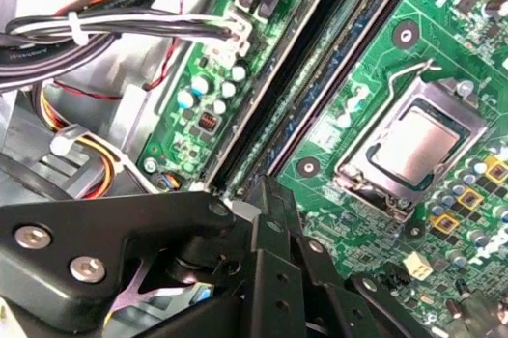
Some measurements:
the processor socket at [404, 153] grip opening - 7 cm
